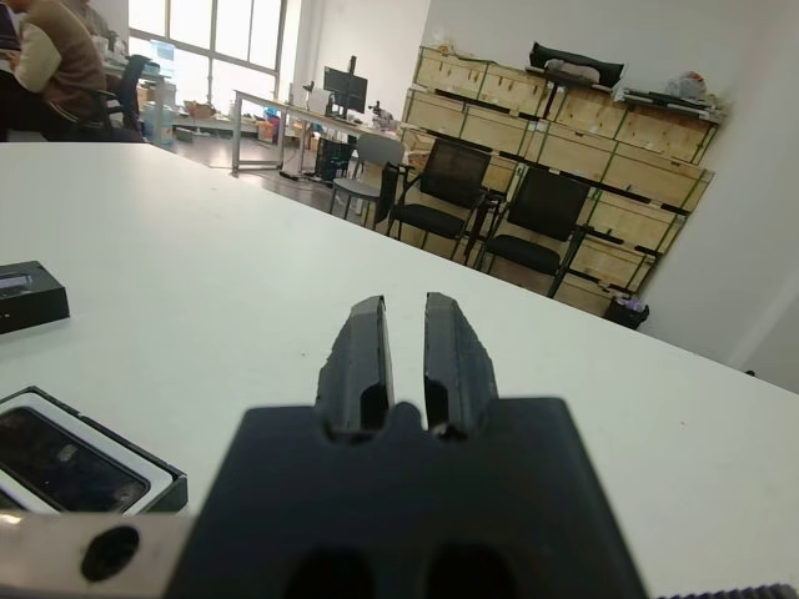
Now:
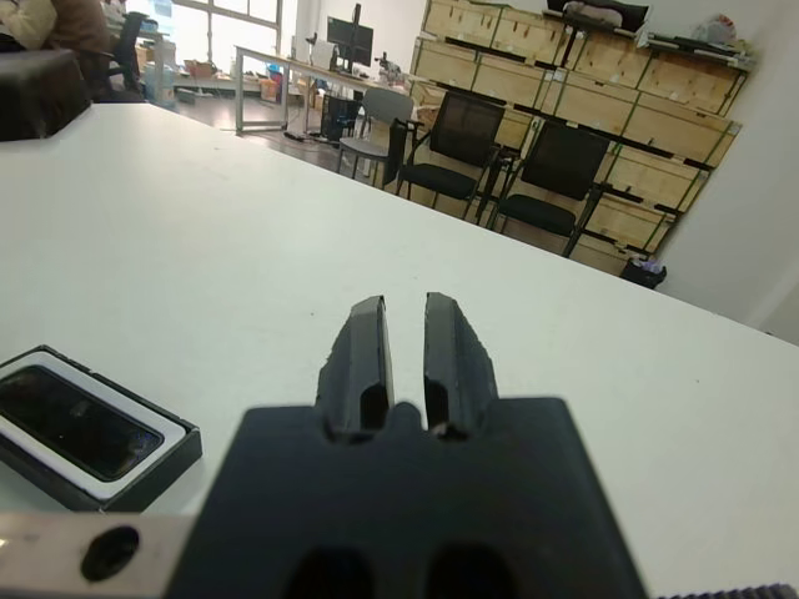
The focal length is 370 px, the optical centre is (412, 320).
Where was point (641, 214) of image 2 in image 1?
[622, 254]
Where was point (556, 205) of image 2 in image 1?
[541, 245]
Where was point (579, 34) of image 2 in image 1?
[560, 89]
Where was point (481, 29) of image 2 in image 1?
[468, 82]
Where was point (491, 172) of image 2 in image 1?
[478, 214]
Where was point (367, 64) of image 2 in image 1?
[361, 111]
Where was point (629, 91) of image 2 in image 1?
[607, 141]
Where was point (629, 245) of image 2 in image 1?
[612, 284]
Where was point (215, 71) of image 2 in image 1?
[214, 113]
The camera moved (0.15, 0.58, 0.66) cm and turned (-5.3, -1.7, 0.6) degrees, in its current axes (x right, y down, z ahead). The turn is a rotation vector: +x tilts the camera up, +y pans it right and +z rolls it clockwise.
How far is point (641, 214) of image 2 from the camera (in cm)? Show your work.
Same point in image 1: (622, 254)
Lens distortion: small
Without the rotation = (622, 254) rotated by (5.3, 1.7, -0.6) degrees = (641, 214)
Parallax in x = 641 − 641 = 0 px, too small to triangulate
Depth by eye ≈ 255.0 cm
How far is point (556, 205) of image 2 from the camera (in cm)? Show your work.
Same point in image 1: (541, 245)
Lens distortion: small
Without the rotation = (541, 245) rotated by (5.3, 1.7, -0.6) degrees = (556, 206)
Parallax in y = 206 − 205 = 1 px, too small to triangulate
Depth by eye ≈ 259.4 cm
